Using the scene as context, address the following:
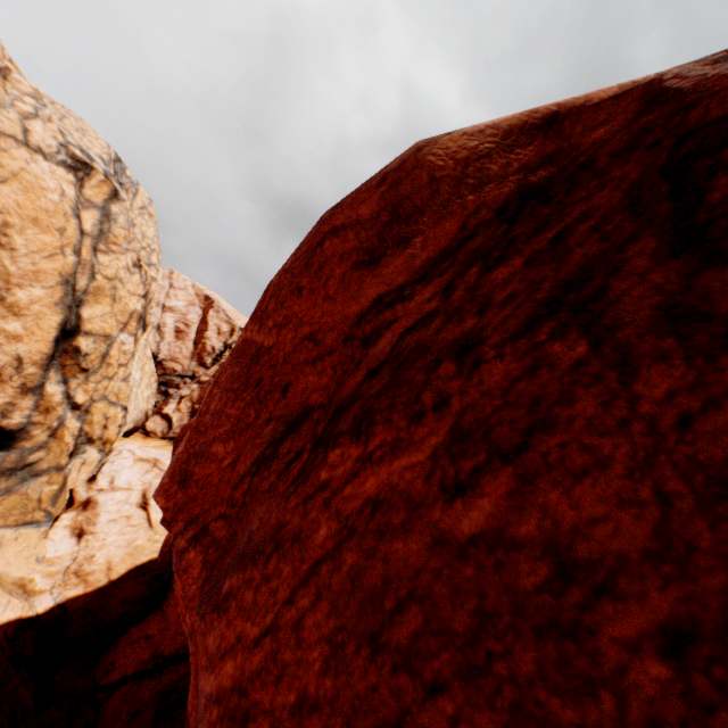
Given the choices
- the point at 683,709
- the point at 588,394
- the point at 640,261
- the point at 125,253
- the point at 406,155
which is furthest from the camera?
the point at 125,253

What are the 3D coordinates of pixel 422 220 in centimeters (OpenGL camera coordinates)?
(48, 117, -297)

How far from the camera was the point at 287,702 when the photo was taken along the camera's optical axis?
1963 mm

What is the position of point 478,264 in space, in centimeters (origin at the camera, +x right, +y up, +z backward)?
(81, 70, -257)

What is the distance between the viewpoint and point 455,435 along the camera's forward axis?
6.59ft

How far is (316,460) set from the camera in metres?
2.66

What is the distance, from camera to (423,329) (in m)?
2.50

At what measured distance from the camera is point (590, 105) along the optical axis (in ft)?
9.82

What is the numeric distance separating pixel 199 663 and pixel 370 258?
343 cm

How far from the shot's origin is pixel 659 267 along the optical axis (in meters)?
1.89

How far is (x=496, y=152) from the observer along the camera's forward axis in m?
2.97

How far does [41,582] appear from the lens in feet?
52.2

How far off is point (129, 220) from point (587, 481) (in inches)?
949

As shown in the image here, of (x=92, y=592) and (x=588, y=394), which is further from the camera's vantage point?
(x=92, y=592)

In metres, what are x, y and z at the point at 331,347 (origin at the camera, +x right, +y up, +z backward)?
(-0.27, 0.14, -3.03)

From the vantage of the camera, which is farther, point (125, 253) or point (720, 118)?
point (125, 253)

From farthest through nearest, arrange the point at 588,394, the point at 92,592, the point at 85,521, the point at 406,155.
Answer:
the point at 85,521 > the point at 92,592 > the point at 406,155 > the point at 588,394

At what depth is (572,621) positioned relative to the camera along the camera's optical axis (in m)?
1.35

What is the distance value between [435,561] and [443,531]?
0.14 m

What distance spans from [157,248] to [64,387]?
11730 millimetres

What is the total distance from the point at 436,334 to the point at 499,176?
1.56 m

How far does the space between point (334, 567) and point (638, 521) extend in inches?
60.7

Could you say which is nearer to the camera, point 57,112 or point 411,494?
point 411,494
